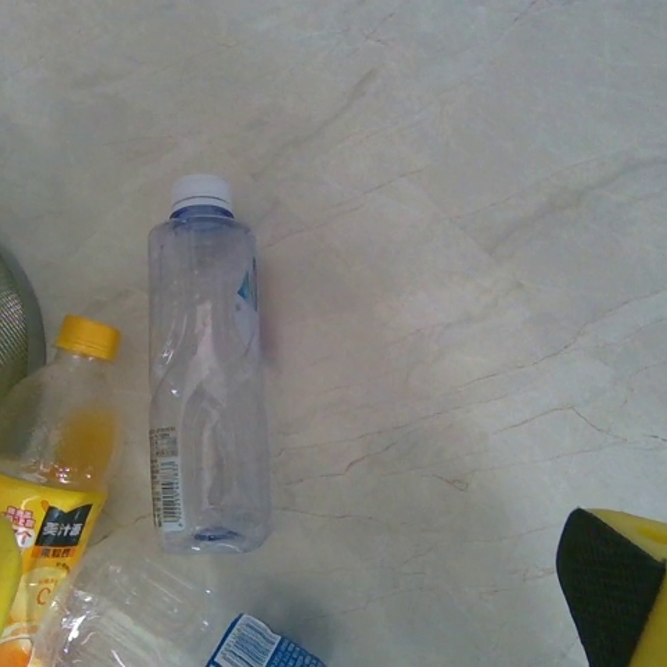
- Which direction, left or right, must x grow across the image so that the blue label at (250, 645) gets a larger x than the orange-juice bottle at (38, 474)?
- Right
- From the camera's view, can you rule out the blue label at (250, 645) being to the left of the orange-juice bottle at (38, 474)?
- Yes
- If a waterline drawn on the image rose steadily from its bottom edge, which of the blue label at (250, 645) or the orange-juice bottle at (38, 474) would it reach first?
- The blue label
